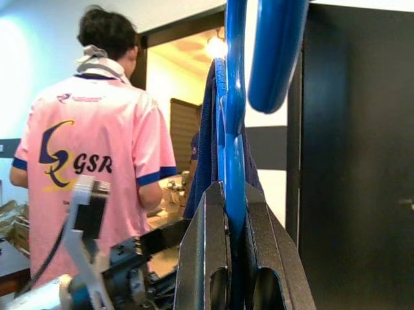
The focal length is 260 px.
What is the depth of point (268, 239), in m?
0.070
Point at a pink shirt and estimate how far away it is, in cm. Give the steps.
Position in the image: (91, 168)
Opposite edges: (28, 179), (172, 154)
Size in the image = √((172 - 28)² + (179 - 154)²) = 146 px
True size ≈ 48.7 cm
Distance = focal length · true size / size in the image = 260 · 48.7 / 146 = 86.7 cm
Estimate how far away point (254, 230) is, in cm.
7.2
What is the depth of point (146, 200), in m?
0.836
